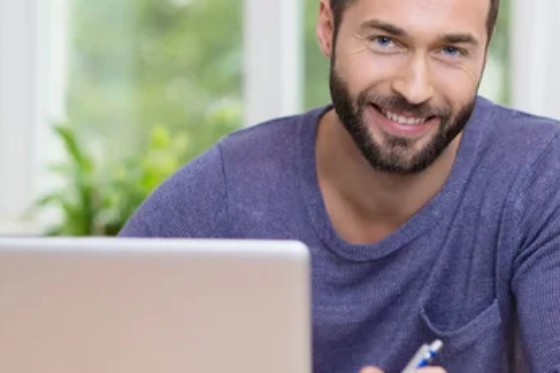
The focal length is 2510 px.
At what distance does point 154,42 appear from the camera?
7.23 metres

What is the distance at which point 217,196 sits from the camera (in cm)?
372

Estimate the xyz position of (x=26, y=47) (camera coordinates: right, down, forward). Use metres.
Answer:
(-0.73, -0.40, 7.18)

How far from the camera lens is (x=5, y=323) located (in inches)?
91.1

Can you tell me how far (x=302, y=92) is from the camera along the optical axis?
270 inches

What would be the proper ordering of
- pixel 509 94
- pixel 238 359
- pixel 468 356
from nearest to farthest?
pixel 238 359 → pixel 468 356 → pixel 509 94

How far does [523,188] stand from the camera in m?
3.43

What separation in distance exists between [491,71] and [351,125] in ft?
9.57

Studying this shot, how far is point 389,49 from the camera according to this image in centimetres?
340

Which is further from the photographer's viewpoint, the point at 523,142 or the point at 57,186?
the point at 57,186

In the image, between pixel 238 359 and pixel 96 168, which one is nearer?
pixel 238 359

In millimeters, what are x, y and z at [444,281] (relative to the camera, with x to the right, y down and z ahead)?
(229, 132, 3489)

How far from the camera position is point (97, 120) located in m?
7.33

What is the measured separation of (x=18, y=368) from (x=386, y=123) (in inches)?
47.9

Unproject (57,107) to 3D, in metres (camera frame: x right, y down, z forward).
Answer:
(-0.65, -0.23, 7.33)

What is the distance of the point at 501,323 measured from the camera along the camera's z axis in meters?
3.44

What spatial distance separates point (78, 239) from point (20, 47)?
194 inches

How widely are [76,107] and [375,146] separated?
13.0 ft

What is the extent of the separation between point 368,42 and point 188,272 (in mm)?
1216

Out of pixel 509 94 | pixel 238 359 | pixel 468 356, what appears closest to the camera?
pixel 238 359

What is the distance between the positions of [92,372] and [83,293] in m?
0.07

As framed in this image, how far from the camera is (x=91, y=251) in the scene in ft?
7.44
